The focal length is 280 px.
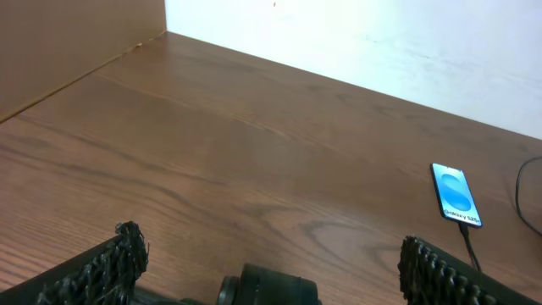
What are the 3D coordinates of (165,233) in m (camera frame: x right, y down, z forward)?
(-0.160, 0.120, 0.408)

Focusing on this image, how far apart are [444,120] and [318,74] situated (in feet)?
1.290

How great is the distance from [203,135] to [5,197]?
32.0cm

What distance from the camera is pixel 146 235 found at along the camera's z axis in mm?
400

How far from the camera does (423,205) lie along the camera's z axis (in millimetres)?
539

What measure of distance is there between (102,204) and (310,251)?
0.331 metres

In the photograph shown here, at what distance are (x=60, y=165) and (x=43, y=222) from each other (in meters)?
0.110

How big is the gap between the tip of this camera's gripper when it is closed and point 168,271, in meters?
0.334

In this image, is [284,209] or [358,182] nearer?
[284,209]

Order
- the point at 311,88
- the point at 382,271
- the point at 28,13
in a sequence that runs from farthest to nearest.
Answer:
the point at 311,88 > the point at 28,13 > the point at 382,271

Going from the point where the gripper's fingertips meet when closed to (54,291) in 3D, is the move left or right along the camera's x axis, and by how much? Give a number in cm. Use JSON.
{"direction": "left", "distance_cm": 4.9}

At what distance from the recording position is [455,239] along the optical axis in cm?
49.3

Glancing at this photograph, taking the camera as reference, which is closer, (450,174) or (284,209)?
(284,209)

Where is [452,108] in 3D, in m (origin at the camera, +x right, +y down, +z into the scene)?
(0.541, -0.132, 0.820)

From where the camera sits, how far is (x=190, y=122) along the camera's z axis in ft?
1.958

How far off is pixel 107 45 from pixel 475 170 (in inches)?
37.61

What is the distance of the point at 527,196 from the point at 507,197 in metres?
0.060

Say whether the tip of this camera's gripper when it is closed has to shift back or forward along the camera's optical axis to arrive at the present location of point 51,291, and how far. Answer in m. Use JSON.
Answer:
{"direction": "back", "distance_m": 0.035}

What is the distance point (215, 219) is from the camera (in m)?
0.440

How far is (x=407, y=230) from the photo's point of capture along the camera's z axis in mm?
489

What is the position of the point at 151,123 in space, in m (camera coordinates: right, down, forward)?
(-0.255, -0.062, 0.575)

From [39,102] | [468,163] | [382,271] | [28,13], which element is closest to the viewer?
[382,271]

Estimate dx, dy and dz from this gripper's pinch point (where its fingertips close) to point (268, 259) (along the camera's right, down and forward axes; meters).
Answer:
(-0.006, 0.125, 0.311)

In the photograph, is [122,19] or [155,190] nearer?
[155,190]

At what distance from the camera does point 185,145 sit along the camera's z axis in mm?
545

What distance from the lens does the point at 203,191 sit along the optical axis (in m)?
0.474

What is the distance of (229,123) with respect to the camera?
617 mm
